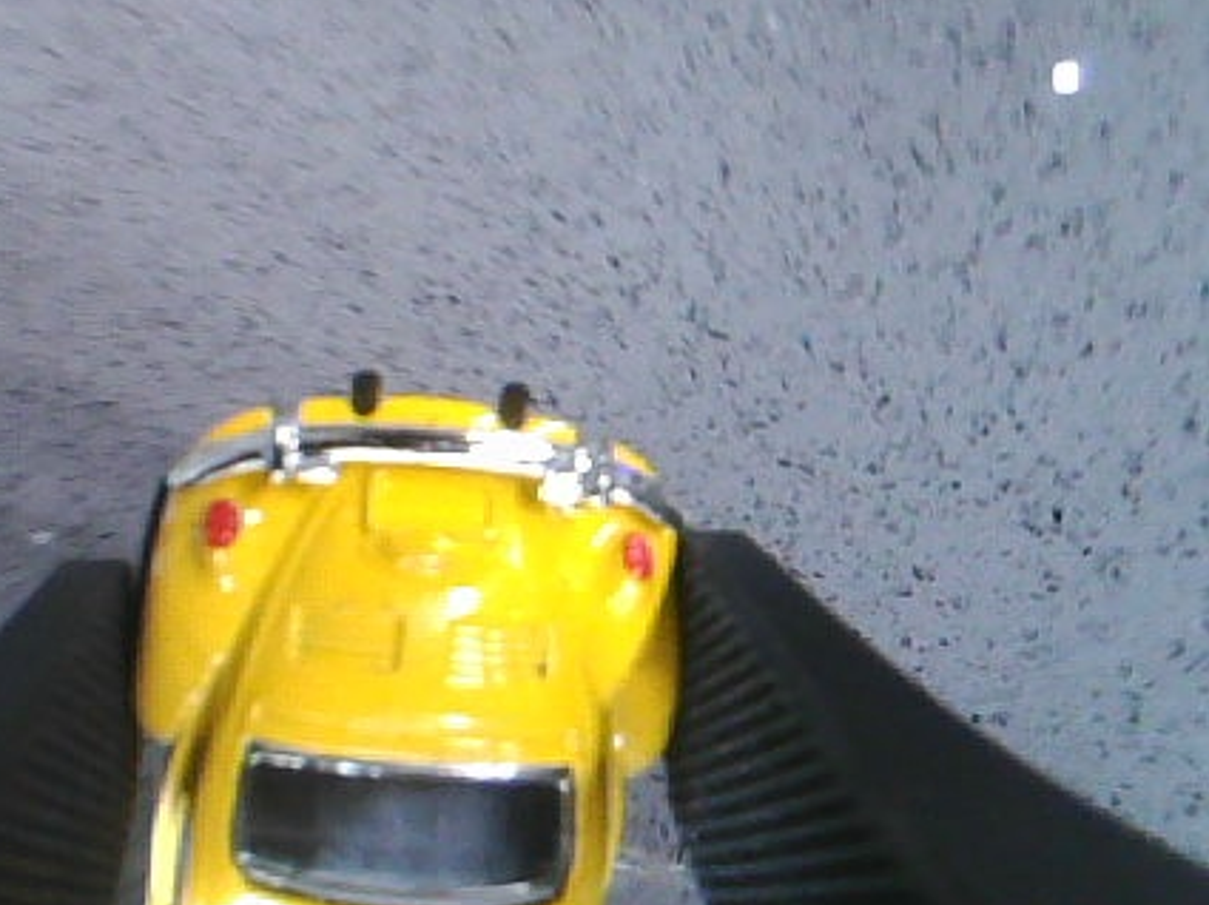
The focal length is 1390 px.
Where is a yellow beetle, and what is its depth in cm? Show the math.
Location: (411, 661)
Edges: (135, 698), (675, 698)
Apparent size = 675 - 135 = 540 px
Physical size ~ 4.3 cm
Distance = focal length * physical size / apparent size = 1390 * 4.3 / 540 = 11.1 cm
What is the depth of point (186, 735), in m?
0.103
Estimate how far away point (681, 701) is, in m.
0.114
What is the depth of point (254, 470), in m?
0.107
